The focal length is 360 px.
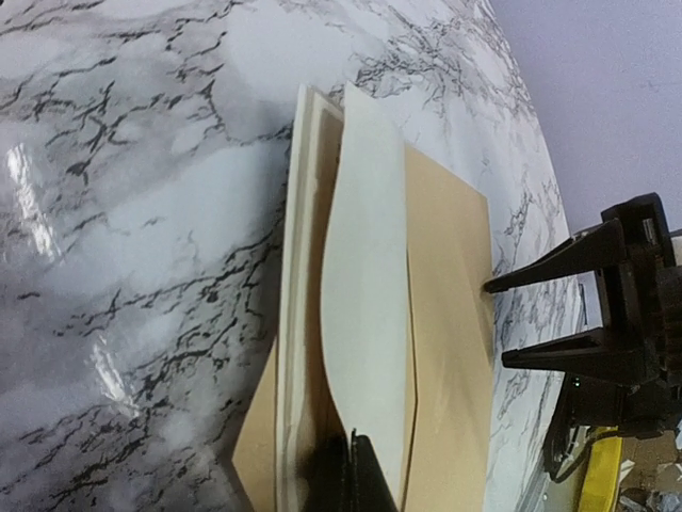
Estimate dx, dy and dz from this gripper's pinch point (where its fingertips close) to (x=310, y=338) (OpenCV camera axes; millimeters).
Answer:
(-11, -32, 5)

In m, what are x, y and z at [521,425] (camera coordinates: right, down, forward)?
(0.131, 0.122, 0.231)

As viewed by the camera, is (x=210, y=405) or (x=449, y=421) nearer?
(x=210, y=405)

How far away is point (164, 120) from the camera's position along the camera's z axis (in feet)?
0.258

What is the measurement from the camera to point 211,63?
3.50 inches

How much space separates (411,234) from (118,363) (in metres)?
0.114

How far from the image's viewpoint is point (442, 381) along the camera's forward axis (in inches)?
5.92

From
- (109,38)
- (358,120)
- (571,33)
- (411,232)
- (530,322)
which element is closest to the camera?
(109,38)

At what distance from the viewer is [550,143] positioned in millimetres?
423

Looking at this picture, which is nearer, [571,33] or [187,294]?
[187,294]

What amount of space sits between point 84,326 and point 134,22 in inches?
3.14

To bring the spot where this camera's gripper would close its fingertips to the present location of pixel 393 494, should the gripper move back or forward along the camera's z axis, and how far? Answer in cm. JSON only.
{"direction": "forward", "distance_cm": 2.5}

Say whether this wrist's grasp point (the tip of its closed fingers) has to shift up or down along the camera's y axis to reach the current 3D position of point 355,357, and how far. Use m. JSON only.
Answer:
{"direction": "up", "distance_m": 0.025}

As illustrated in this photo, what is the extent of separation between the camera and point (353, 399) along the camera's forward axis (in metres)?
0.103

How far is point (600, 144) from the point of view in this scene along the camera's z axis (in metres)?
0.389

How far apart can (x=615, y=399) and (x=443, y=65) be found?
0.377 meters

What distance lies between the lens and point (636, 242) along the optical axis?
0.466ft

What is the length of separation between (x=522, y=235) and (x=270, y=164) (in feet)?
0.746

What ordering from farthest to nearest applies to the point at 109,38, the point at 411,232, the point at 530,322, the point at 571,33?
the point at 571,33 > the point at 530,322 > the point at 411,232 > the point at 109,38

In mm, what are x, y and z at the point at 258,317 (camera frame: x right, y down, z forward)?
(-24, 14, 94)

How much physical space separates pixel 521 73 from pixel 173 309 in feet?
1.624

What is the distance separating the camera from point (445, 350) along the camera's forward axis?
0.506 ft

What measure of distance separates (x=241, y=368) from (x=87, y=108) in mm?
76

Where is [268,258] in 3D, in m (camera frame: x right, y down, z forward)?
(-0.022, -0.001, 0.098)

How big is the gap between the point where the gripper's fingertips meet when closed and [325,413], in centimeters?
1.3

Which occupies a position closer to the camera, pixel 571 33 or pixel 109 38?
pixel 109 38

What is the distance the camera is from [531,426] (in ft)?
0.817
